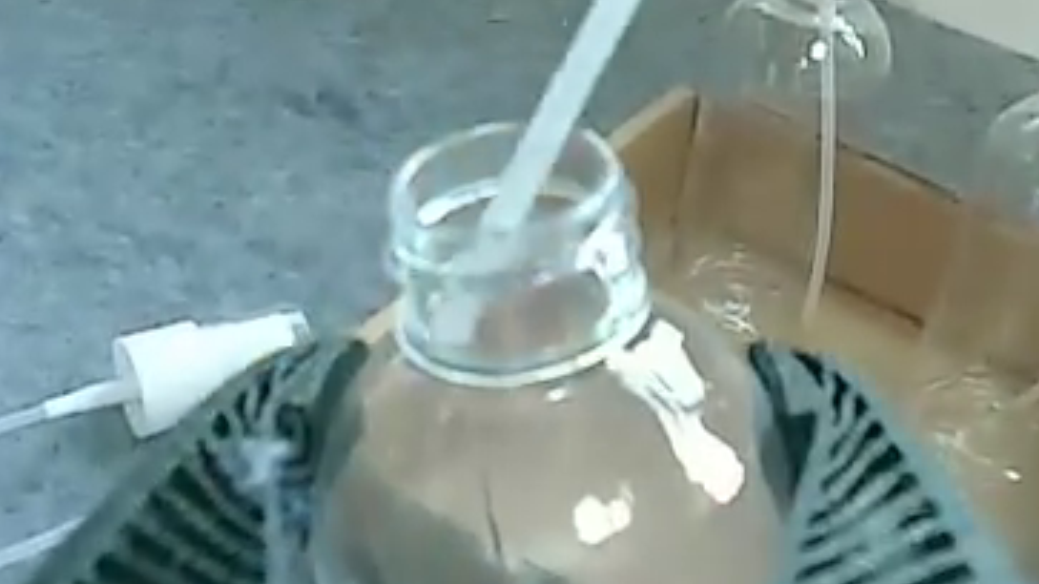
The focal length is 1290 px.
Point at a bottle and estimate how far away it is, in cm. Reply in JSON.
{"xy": [545, 525], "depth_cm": 10.0}
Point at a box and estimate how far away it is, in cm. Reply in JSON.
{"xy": [894, 219], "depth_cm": 33.8}
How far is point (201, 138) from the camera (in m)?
0.382
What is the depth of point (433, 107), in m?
0.409
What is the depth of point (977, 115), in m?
0.442
